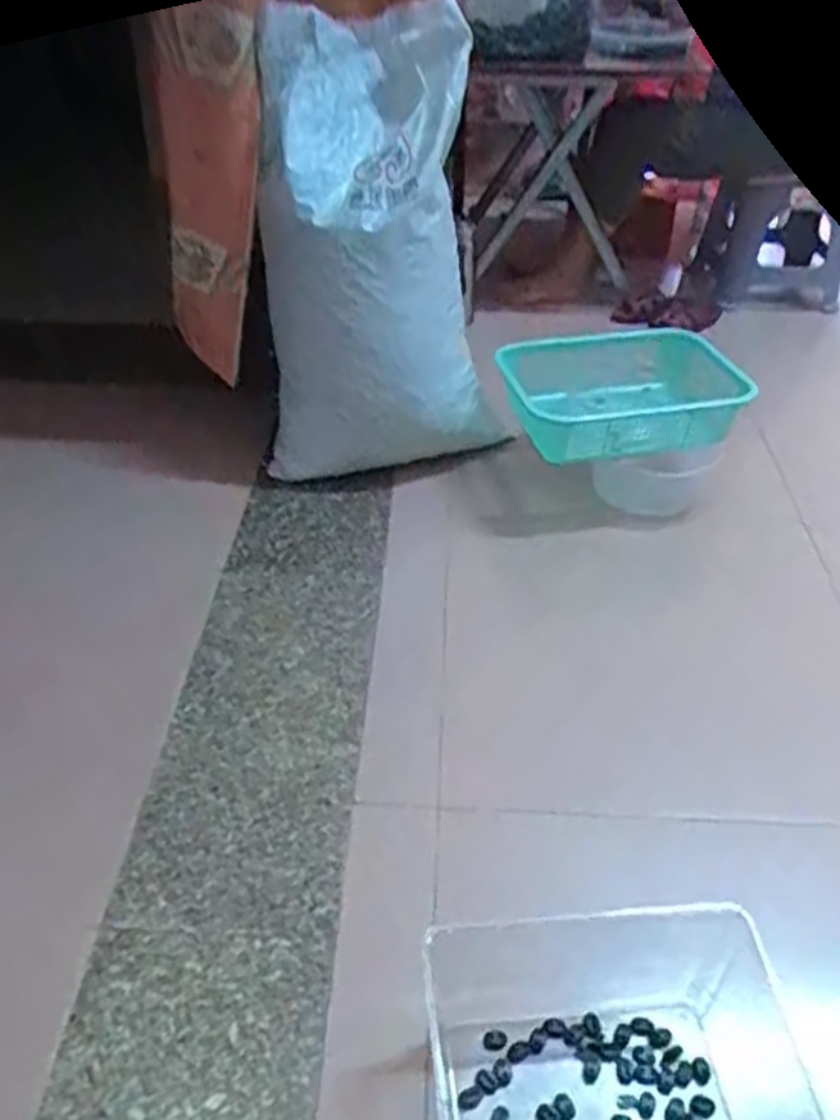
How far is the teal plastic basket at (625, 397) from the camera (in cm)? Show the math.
Edge pixels: (510, 404), (753, 381)
True span ≈ 43.1 cm
Span in the image = √((753 - 510)² + (404 - 381)²) = 244 px
Focal length ≈ 930 px
Distance = focal length · true span / span in the image = 930 · 43.1 / 244 = 164.3 cm
